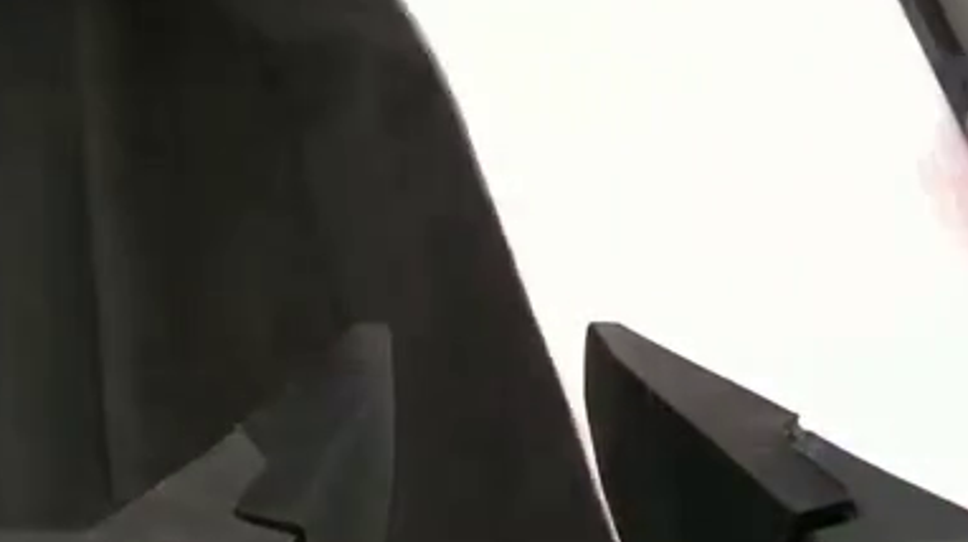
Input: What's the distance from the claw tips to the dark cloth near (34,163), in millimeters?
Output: 133
